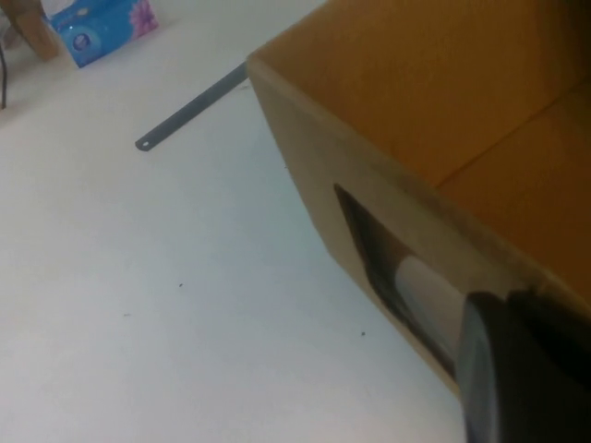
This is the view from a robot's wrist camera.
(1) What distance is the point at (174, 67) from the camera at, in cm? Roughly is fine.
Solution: About 76 centimetres.
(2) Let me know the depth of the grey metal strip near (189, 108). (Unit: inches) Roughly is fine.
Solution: Looks like 27 inches.
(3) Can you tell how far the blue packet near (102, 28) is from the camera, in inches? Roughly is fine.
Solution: Approximately 31 inches.
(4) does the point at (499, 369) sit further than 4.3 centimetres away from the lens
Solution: Yes
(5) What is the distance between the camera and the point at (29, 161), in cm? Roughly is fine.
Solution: Close to 69 centimetres.
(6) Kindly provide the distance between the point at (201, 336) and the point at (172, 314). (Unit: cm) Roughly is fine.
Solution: Around 4 centimetres.
